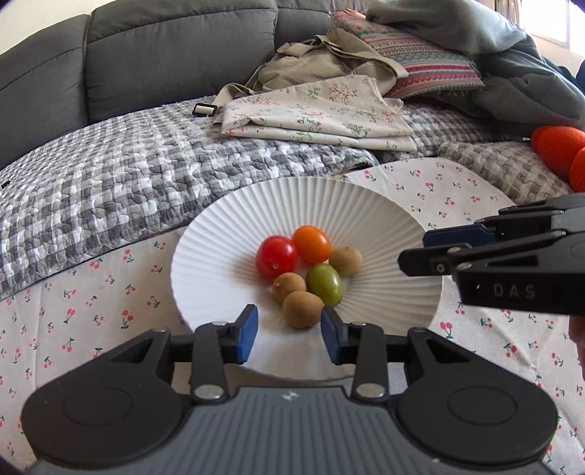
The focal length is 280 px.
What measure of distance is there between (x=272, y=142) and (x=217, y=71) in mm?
448

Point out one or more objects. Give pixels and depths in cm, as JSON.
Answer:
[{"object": "striped pillow", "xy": [422, 69], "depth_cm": 47.7}, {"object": "grey checked quilt", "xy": [109, 183], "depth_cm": 26.8}, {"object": "white ribbed plate", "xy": [219, 227], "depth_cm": 24.3}, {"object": "red tomato", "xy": [277, 257], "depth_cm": 21.2}, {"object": "folded floral cloth", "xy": [312, 109], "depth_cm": 44.8}, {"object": "orange tomato", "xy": [312, 244], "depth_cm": 22.9}]

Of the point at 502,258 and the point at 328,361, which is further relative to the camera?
the point at 328,361

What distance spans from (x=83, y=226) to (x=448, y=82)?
70.3 centimetres

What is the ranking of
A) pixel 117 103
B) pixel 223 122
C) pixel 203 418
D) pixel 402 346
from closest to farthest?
pixel 203 418
pixel 402 346
pixel 223 122
pixel 117 103

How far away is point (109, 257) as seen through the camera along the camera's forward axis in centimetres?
24.9

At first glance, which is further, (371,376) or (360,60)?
(360,60)

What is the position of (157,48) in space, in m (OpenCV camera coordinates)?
(-0.356, -0.508, 0.537)

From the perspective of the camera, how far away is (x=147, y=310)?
0.677 feet

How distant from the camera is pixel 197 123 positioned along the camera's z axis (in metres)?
0.42

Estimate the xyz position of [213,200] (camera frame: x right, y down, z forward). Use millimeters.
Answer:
(-88, -42, 295)

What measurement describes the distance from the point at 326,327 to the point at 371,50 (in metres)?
0.63

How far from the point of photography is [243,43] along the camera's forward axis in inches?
24.24

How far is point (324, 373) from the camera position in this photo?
0.14 m

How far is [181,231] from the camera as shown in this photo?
0.28 metres

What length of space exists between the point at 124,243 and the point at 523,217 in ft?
1.16

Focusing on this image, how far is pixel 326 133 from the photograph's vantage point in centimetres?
37.6

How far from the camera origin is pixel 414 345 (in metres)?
0.08
